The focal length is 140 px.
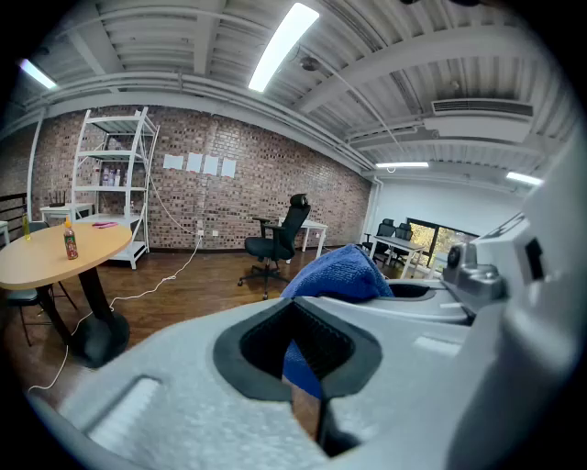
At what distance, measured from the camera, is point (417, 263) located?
2493 millimetres

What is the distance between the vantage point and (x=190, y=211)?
1.94m

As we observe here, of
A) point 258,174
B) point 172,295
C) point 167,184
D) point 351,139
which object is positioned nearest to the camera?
point 172,295

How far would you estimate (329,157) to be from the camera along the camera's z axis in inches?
126.25

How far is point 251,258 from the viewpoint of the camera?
247.5 cm

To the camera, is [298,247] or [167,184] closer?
[167,184]

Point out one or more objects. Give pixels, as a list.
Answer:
- cloth (340, 274)
- bottle (69, 240)

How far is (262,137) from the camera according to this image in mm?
2255

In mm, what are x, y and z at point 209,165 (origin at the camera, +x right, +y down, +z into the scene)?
(-1342, -1067, 1922)

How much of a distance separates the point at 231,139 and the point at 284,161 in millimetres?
1084

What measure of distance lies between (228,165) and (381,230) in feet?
12.58

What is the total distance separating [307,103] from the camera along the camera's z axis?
169.7cm

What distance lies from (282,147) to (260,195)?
1075 millimetres

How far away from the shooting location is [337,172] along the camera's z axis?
345.1 cm

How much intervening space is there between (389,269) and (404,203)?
2.14 metres

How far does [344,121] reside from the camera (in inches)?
92.51

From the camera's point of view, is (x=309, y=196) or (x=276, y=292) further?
(x=309, y=196)

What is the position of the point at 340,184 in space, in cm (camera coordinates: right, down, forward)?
(133.4, -132.9, 363.8)
